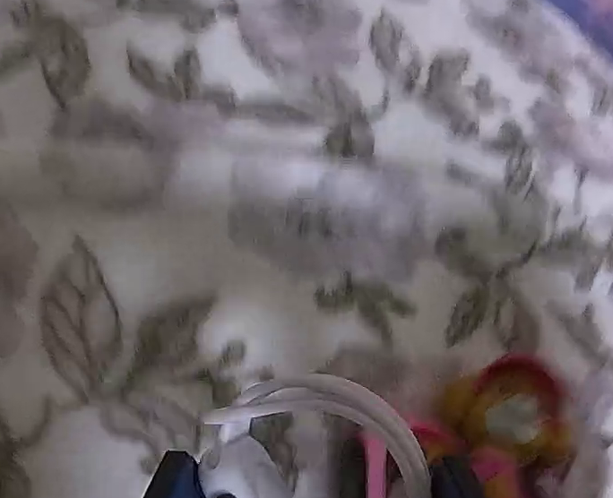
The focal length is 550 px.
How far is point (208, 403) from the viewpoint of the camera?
0.541 ft

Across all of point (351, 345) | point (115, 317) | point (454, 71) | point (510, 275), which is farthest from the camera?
point (454, 71)

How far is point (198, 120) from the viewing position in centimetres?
20.4

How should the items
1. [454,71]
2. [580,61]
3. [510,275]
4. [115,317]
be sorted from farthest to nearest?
[580,61], [454,71], [510,275], [115,317]

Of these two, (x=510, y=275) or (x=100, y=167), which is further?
(x=510, y=275)

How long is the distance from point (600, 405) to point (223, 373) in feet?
0.528

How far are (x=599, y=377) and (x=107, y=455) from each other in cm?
20.0

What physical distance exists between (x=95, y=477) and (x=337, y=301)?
10.0 centimetres

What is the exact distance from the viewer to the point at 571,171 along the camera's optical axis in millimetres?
257

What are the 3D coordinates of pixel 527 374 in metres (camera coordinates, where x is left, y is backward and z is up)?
(-0.072, -0.166, -0.040)

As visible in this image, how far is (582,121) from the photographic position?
0.279 m

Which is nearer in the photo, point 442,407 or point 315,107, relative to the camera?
point 442,407

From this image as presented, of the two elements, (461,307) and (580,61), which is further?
(580,61)

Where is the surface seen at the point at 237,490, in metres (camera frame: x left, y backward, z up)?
(0.015, -0.111, -0.052)

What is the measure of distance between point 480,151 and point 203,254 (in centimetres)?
13.6

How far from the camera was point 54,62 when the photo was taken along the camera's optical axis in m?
0.197

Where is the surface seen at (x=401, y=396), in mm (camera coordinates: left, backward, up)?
(-33, -185, -51)

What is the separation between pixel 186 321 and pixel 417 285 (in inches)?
3.39

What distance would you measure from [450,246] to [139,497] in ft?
0.484

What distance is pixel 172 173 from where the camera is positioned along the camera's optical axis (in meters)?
0.179

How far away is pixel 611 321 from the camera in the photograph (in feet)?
0.747

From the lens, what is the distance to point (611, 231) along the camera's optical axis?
0.249 metres

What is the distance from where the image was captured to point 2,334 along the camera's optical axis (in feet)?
0.502
